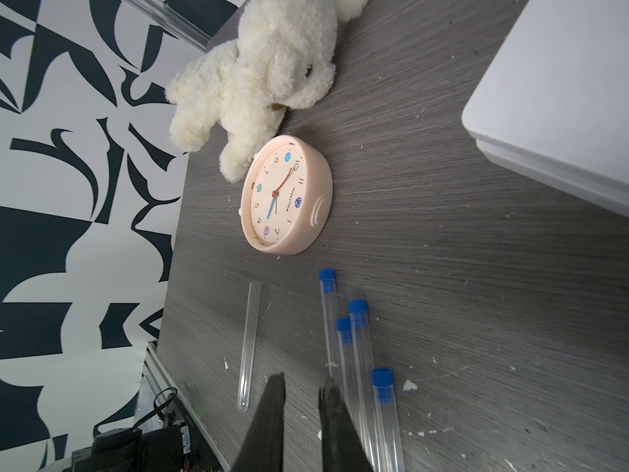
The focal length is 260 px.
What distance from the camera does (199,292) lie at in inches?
18.72

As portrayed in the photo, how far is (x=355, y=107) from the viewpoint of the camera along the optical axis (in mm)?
267

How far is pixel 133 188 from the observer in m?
0.598

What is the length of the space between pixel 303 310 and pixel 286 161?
0.491 feet

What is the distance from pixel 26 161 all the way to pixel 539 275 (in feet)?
2.485

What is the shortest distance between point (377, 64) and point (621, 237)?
217 millimetres

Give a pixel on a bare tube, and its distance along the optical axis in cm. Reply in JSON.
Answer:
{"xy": [249, 339], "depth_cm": 33.5}

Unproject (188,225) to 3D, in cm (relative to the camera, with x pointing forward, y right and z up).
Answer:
(56.9, -27.3, 2.1)

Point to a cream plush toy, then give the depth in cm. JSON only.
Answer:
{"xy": [258, 78], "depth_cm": 24.2}

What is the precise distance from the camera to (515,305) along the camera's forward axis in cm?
15.9

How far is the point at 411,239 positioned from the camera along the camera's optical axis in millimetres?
208

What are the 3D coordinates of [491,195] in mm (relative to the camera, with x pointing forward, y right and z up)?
(173, 116, 25)

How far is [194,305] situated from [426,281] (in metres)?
0.425

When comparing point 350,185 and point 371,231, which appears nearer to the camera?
point 371,231

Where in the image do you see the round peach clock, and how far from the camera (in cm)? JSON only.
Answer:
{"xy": [286, 196], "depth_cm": 27.5}

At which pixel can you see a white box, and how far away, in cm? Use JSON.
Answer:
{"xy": [601, 122], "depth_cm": 10.3}

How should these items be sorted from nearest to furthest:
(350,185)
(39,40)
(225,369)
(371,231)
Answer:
(371,231) < (350,185) < (225,369) < (39,40)

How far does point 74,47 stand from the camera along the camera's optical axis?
0.522m

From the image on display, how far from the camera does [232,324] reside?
37.6 cm

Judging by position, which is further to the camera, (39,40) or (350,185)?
(39,40)

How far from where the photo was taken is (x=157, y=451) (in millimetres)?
358
